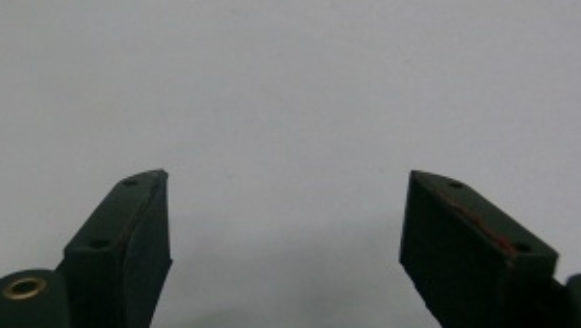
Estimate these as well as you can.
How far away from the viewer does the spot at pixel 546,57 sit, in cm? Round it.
about 20 cm
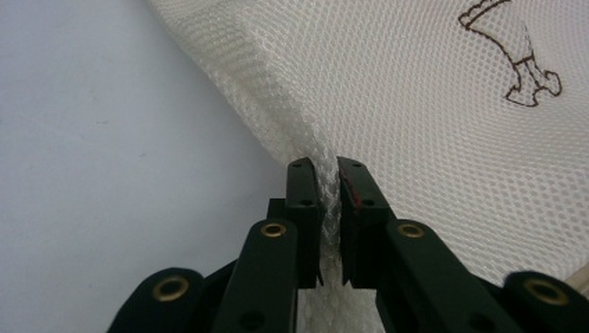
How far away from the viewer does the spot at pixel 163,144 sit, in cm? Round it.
about 16 cm
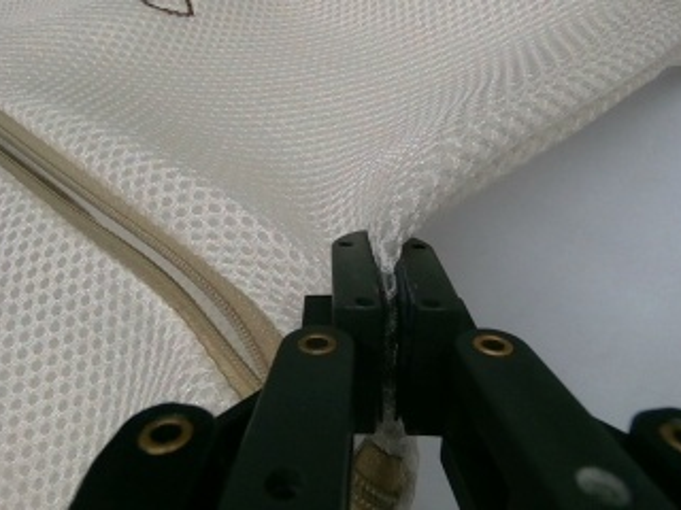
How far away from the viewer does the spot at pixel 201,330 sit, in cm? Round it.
about 10 cm
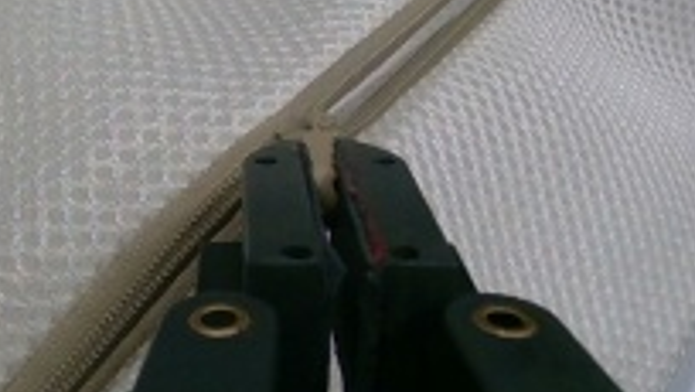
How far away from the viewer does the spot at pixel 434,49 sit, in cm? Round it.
about 19 cm
